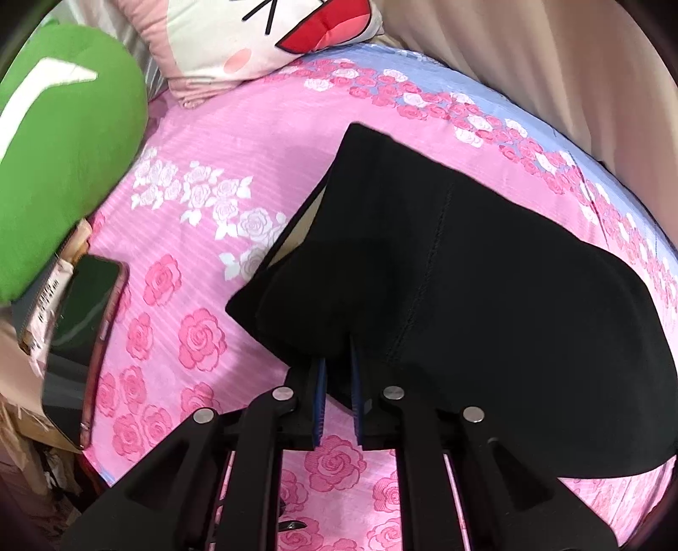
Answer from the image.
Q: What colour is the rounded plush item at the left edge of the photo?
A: Green with a white mark
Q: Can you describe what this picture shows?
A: A two-fingered gripper reaches toward a piece of dark fabric lying on a rose-patterned sheet, with cushions and a phone nearby.
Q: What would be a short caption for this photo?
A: Gripper over folded cloth on floral bedding
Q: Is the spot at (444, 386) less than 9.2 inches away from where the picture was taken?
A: yes
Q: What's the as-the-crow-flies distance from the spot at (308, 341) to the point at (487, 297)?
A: approx. 4.1 inches
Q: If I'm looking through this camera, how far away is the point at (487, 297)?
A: approx. 5.3 inches
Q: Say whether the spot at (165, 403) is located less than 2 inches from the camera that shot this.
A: no
